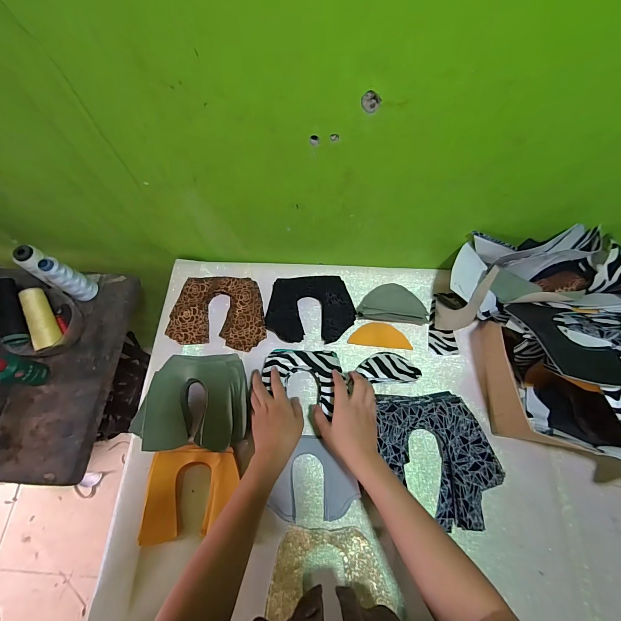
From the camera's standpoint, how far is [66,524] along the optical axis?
42.62 inches

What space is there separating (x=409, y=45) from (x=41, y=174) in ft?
1.74

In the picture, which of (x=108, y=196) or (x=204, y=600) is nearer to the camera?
(x=204, y=600)

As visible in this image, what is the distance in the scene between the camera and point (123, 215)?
553mm

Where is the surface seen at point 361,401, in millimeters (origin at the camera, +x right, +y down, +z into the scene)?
(78, 138, 480)

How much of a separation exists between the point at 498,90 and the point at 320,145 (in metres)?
0.20

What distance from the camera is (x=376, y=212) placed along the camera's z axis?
50.3 centimetres

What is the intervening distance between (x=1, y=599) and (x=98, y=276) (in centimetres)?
120.8

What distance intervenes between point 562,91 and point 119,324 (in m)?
0.75

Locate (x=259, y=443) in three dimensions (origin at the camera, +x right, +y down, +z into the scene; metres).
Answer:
(-0.072, 0.186, 0.443)

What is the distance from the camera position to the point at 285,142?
0.39 meters

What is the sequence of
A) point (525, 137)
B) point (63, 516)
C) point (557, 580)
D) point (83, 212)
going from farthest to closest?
1. point (63, 516)
2. point (83, 212)
3. point (557, 580)
4. point (525, 137)

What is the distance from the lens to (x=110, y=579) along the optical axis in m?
0.45

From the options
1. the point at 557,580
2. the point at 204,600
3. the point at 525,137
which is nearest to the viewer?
the point at 204,600

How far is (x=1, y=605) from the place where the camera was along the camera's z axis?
1017 mm

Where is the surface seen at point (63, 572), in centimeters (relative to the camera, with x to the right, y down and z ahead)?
(-81.9, 86.8, 104.4)

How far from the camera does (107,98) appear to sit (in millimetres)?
355

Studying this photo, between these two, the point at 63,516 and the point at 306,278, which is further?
the point at 63,516

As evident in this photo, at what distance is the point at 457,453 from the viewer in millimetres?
489

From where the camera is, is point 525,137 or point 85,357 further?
point 85,357

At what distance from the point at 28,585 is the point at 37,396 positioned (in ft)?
3.24

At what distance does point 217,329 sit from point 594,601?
69.1 cm

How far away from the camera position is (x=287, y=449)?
434mm
